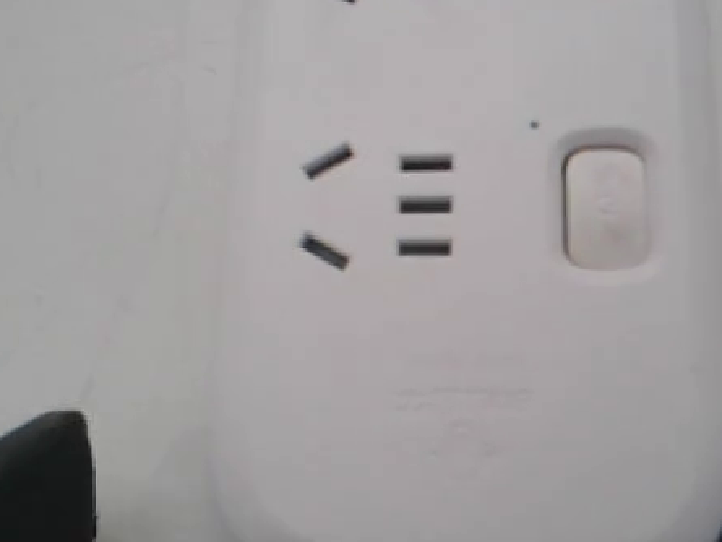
Q1. If the switch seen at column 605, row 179 slid steadily leftward across the picture while the power strip stayed put, would their side-to-side gap shrink at first?
A1. yes

Q2. If the switch shifted slightly right in the frame, would the horizontal distance between the switch and the power strip shrink?
A2. no

Q3. Turn the image a quarter turn counterclockwise. Which of the switch or the power strip would then be further right?
A3. the power strip

